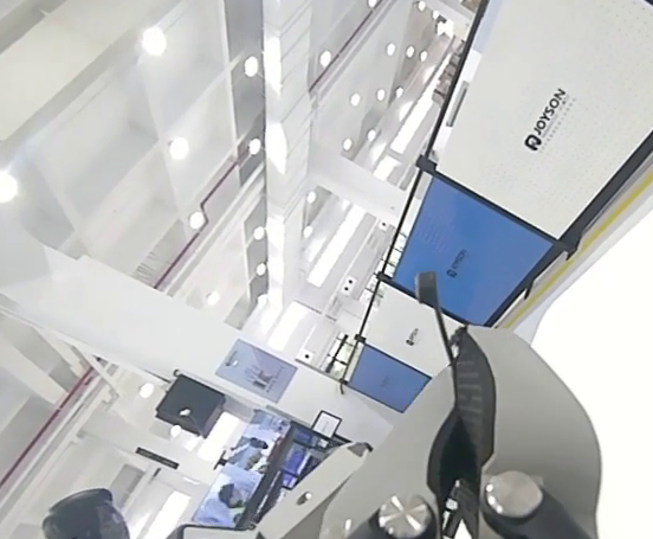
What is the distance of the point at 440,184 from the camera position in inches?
129.65

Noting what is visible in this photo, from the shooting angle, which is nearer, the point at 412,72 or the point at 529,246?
the point at 529,246

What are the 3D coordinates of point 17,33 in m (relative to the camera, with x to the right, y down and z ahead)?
(-2.195, -1.688, 5.194)

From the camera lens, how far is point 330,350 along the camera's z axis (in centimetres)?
640.0

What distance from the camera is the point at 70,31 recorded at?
5.16 metres

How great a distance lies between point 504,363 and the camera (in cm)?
10.2

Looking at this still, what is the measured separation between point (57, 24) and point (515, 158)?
3.91 m

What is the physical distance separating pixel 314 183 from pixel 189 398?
3117 millimetres

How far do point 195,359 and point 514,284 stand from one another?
2.77m

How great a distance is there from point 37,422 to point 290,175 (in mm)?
3723

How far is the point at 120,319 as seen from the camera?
492.9cm

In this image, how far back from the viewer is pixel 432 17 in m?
6.96

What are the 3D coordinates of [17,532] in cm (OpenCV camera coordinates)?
(-295.9, 261.9, 576.0)

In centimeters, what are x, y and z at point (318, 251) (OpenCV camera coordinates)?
(1.9, -18.2, 678.0)

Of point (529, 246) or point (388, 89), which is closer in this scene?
point (529, 246)

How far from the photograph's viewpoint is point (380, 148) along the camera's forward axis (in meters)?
6.77

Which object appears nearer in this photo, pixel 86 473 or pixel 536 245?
pixel 536 245

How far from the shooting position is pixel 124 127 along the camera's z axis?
225.78 inches

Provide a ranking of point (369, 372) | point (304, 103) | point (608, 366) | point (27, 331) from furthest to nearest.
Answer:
point (304, 103) > point (27, 331) > point (369, 372) > point (608, 366)

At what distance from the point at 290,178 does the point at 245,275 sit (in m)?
1.28

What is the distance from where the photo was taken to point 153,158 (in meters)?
6.10

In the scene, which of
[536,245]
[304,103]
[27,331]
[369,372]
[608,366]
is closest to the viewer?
[608,366]

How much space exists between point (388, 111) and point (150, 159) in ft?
8.79
